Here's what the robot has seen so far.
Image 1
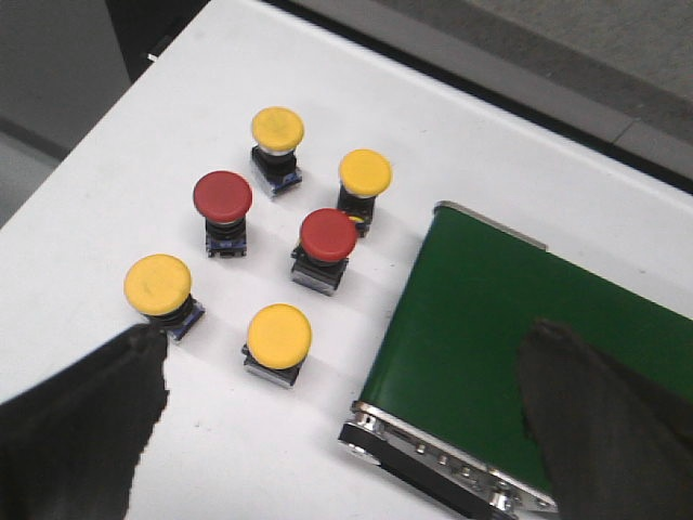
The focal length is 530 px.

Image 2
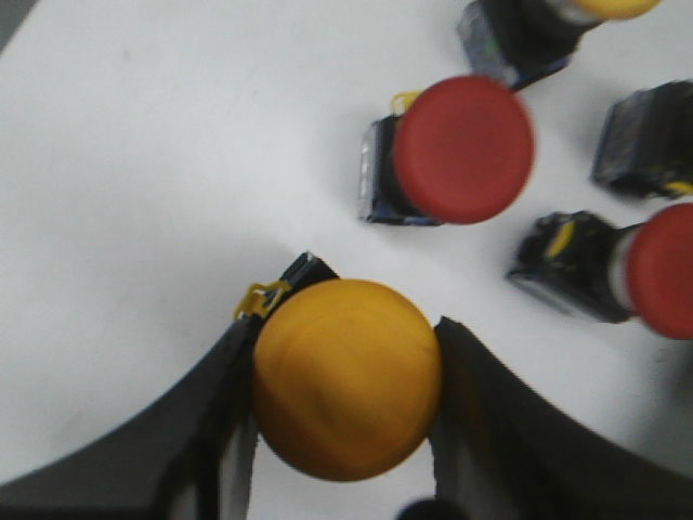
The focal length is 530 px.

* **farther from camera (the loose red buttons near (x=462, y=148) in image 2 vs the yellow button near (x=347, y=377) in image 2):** the loose red buttons
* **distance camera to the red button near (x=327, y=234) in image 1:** 0.35 meters
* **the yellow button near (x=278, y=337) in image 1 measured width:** 0.04 meters
